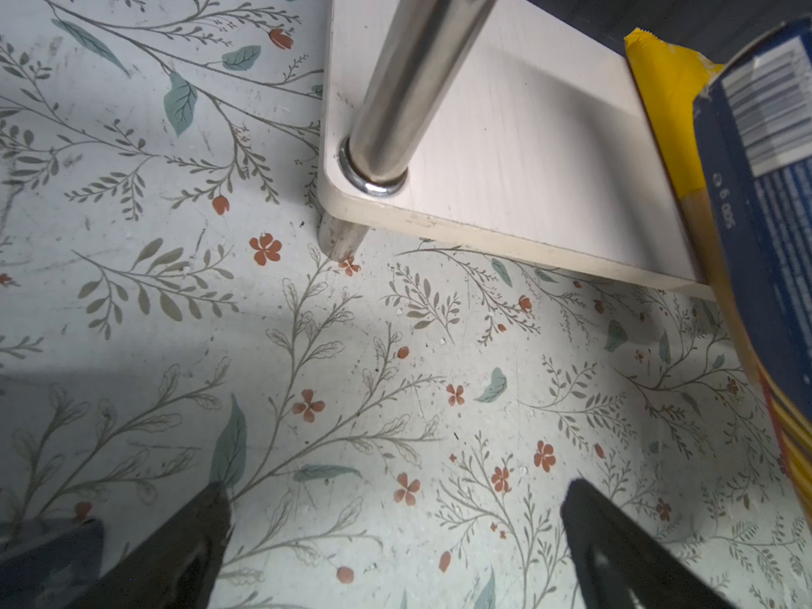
Operator: where's the Barilla box at pixel (790, 146) from the tool tip, lateral vertical and depth
A: left by 0.16 m; up by 0.08 m; forward by 0.09 m
B: left by 0.16 m; down by 0.08 m; forward by 0.09 m
C: right by 0.16 m; up by 0.08 m; forward by 0.09 m
D: right by 0.16 m; down by 0.08 m; forward by 0.09 m
Robot: C: right by 0.16 m; up by 0.08 m; forward by 0.09 m
